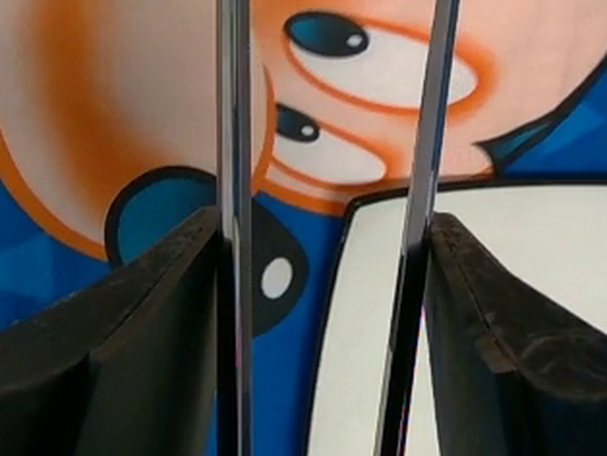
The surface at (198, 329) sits 128 millimetres from the camera.
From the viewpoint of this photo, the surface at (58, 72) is 266 millimetres away.
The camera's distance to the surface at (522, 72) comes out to 312 millimetres.
